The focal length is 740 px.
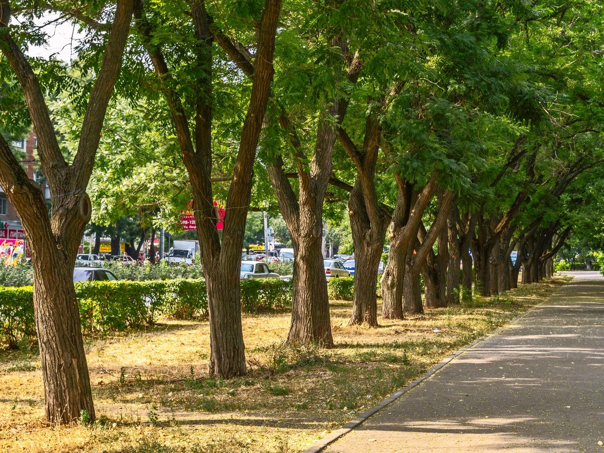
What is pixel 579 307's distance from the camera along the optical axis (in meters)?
26.8

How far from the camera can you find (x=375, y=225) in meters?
17.0

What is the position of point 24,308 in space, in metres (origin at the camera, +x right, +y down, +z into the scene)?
(-5.02, 1.49, 13.37)

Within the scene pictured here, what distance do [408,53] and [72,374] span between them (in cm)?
576

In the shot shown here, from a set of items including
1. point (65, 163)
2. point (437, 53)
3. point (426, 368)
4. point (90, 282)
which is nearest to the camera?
point (65, 163)

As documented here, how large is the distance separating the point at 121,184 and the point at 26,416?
1367cm

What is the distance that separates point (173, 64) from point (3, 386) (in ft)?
15.9

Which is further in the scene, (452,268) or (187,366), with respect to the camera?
(452,268)

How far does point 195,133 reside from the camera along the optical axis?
33.5 ft

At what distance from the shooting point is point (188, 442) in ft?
21.0

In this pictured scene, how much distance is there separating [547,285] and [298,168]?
40364mm

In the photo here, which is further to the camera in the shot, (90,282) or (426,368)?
(90,282)

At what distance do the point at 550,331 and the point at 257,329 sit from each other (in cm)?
707

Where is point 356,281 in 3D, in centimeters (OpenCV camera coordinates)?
(129, 130, 1746)

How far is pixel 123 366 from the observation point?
11.7 metres

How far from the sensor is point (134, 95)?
10157mm

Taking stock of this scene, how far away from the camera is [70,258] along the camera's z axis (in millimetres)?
6999

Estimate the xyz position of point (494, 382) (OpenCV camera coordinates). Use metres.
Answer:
(2.60, 2.10, 9.90)

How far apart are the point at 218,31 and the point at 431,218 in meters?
22.1

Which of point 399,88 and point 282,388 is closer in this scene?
point 282,388

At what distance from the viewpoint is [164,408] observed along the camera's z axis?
8.23 meters

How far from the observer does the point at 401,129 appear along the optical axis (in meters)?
13.8

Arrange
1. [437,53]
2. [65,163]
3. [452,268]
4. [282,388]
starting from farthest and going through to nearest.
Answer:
[452,268] > [437,53] > [282,388] > [65,163]
